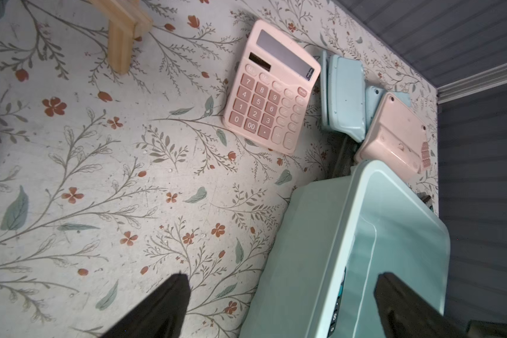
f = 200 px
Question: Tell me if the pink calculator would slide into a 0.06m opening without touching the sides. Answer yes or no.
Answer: No

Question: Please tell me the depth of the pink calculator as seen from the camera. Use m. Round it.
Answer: 0.29m

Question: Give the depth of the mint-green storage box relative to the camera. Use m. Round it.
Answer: 0.23m

